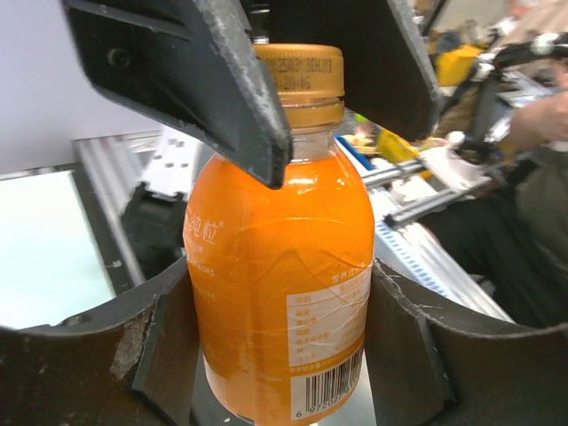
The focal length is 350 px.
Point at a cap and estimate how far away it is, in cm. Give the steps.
Position in the image: (306, 71)
Endpoints: (298, 44), (301, 127)
Apparent size = sqrt((301 - 298)^2 + (127 - 44)^2) = 83 px
True size: about 2.0 cm
Depth = focal length * true size / apparent size = 350 * 2.0 / 83 = 8.4 cm
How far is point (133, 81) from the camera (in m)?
0.099
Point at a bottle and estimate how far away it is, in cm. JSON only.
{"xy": [280, 257], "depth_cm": 9.1}
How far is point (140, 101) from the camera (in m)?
0.099
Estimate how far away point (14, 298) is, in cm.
44.4
